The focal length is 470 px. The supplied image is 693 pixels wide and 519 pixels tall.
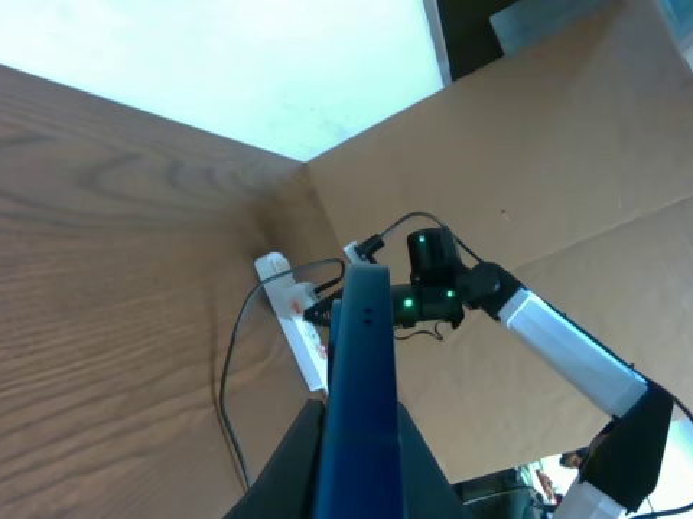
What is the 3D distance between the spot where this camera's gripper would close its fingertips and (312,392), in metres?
0.620

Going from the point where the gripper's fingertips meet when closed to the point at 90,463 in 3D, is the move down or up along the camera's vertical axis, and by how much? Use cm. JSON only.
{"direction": "down", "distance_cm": 11.2}

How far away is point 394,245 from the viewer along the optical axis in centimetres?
106.8

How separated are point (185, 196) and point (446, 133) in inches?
24.64

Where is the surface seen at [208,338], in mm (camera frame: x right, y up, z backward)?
(-153, -87, -525)

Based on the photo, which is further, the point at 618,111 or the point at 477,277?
the point at 618,111

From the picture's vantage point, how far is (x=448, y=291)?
2.015ft

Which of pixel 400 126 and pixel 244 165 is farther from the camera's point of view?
pixel 400 126

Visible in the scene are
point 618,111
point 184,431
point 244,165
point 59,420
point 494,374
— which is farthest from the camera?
point 494,374

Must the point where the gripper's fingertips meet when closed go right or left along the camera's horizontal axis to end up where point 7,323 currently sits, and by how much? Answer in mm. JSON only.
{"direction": "left", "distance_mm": 233}

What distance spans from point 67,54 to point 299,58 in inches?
11.41

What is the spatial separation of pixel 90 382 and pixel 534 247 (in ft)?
2.841

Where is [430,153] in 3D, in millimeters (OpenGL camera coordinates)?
(187, 235, -1033)

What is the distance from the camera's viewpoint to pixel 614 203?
3.033 ft

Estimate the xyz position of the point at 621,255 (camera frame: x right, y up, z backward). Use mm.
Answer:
(557, 7, -928)

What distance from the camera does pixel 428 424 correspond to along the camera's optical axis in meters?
1.089

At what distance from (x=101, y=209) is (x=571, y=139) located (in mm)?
870

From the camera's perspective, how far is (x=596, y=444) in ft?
1.637

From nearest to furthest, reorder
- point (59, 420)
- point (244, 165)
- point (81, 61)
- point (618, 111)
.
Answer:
point (59, 420) < point (81, 61) < point (244, 165) < point (618, 111)

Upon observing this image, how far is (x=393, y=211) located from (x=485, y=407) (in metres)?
0.490

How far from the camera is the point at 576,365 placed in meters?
0.536

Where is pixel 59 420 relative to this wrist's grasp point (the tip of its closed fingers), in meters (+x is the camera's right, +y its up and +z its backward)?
(-0.202, -0.079, -0.235)

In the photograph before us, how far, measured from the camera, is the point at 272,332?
659 mm

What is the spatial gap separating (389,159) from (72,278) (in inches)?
30.91

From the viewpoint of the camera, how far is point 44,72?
45.2 centimetres

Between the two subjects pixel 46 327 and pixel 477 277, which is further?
pixel 477 277

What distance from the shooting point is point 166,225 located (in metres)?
0.541
